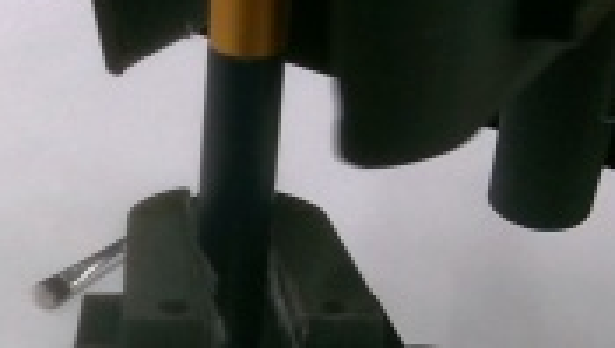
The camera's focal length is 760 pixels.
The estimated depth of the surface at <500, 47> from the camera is 8.6 centimetres.
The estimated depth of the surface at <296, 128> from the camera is 43.9 centimetres.
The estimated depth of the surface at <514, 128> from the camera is 18.7 centimetres.
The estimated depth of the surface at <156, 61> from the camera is 46.2 centimetres.
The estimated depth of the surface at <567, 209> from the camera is 19.3 centimetres.
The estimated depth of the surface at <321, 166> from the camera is 41.3 centimetres.
